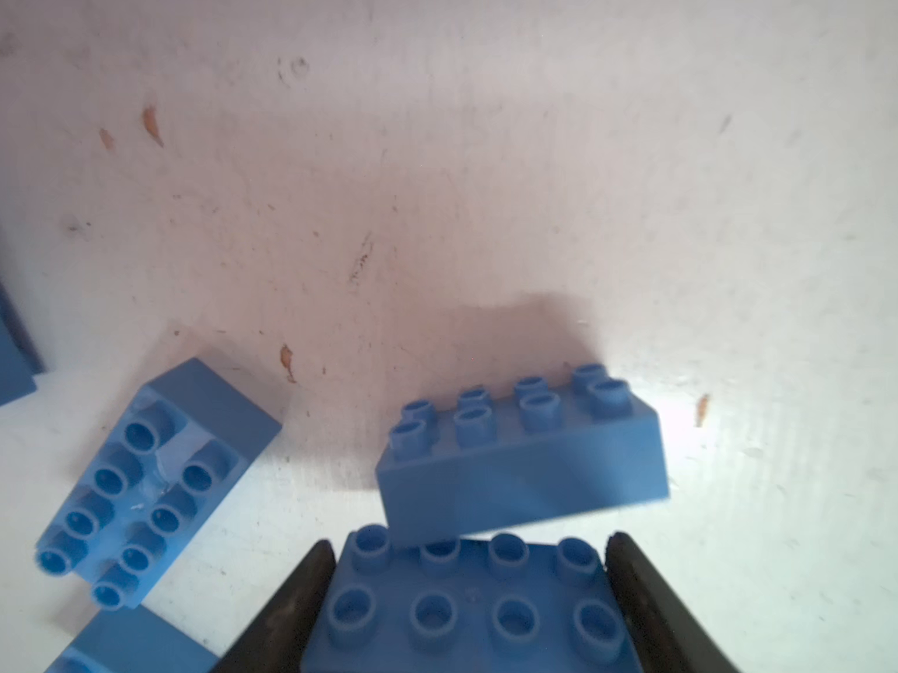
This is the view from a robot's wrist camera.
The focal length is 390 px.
Q: What is the longest measurement of the blue brick at 184,442?
A. 14 mm
B. 7 mm
C. 65 mm
D. 31 mm
A: C
